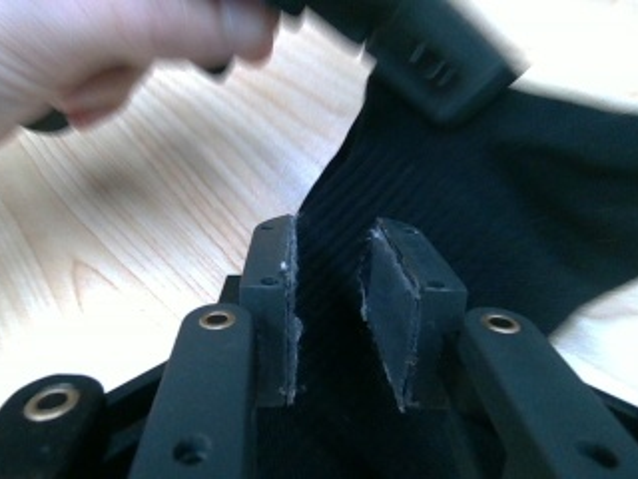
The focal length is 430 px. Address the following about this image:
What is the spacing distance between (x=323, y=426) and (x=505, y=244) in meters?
0.07

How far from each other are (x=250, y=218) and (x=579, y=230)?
0.11 m

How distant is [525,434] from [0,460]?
2.34 inches

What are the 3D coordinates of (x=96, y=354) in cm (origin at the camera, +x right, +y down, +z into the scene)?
(-7.6, 3.9, 14.5)

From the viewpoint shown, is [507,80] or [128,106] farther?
[128,106]

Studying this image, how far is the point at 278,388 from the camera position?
0.257 ft

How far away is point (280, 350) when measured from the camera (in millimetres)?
76

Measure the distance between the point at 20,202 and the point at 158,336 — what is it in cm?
9.8

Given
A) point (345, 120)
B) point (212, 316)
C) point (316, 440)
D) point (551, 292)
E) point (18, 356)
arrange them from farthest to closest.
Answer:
point (345, 120) → point (18, 356) → point (551, 292) → point (316, 440) → point (212, 316)

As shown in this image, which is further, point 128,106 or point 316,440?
point 128,106

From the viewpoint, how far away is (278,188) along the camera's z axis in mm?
179

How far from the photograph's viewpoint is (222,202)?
0.580ft

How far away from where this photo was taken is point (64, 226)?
17.5 cm

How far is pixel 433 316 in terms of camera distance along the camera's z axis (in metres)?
0.07

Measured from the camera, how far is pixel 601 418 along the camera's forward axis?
0.168 feet

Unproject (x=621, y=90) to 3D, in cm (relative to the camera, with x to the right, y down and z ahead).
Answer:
(13.3, -6.6, 19.6)

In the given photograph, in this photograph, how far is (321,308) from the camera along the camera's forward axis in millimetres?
112

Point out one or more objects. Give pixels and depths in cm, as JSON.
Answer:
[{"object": "sock", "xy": [555, 198], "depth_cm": 12.2}]
